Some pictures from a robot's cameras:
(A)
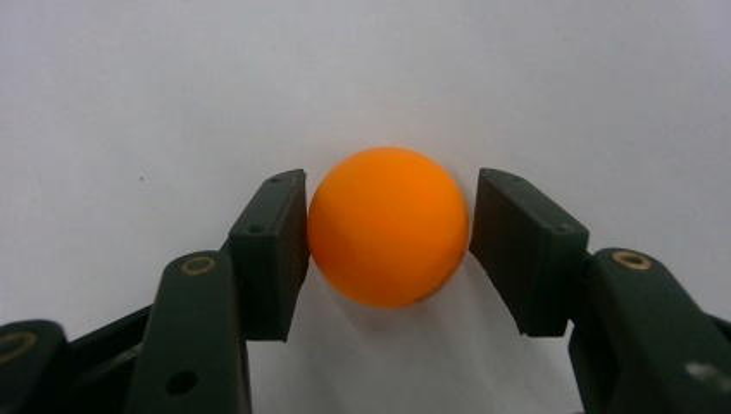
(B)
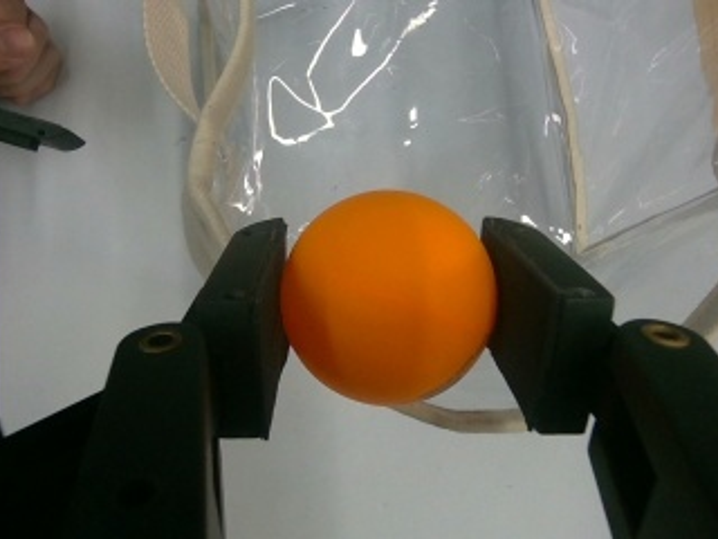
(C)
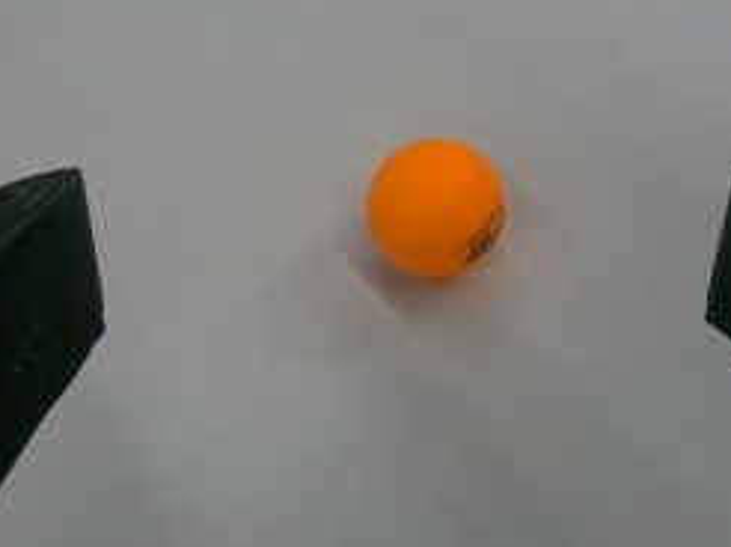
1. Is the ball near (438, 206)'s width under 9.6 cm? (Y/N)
Y
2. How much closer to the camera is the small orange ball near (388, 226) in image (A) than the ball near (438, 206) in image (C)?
8.8 cm
